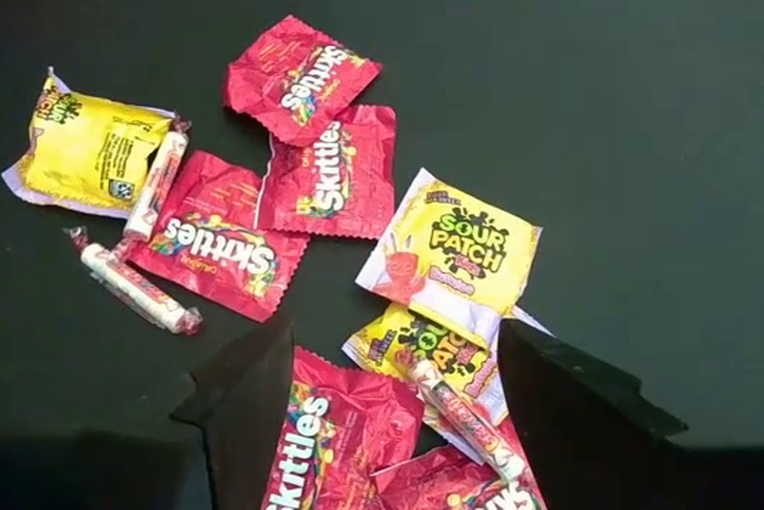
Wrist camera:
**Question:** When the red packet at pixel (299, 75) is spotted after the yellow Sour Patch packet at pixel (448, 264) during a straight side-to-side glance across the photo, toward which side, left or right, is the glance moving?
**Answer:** Left

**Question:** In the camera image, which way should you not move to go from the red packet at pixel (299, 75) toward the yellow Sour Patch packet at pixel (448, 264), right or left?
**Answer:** Left

